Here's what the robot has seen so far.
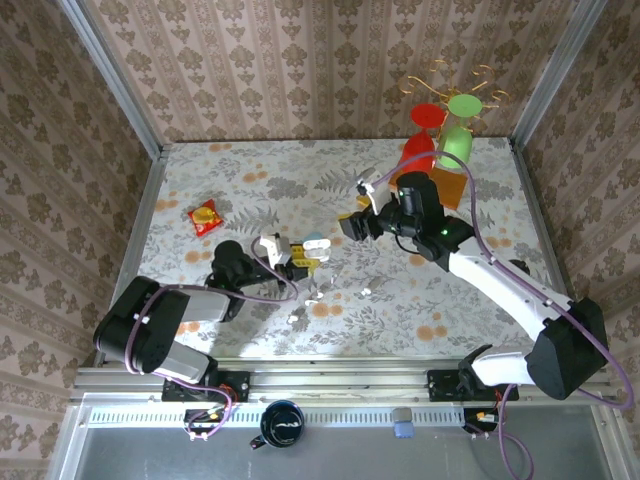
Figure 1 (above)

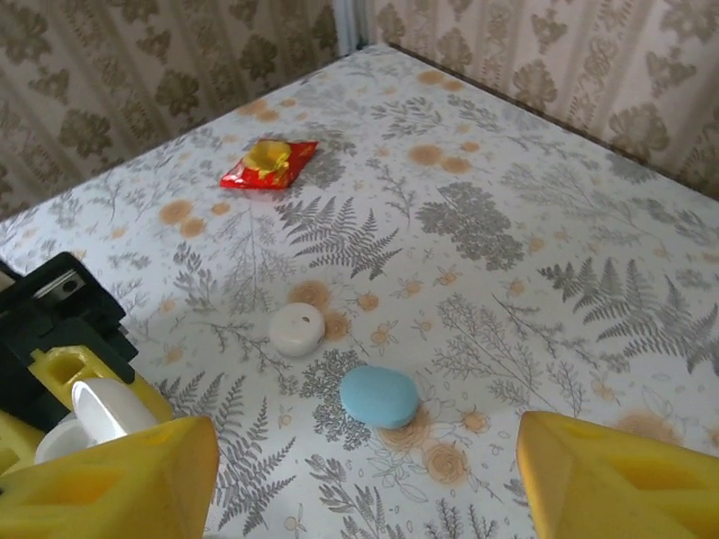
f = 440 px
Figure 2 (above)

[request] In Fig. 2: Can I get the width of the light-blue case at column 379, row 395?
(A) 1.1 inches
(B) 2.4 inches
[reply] (B) 2.4 inches
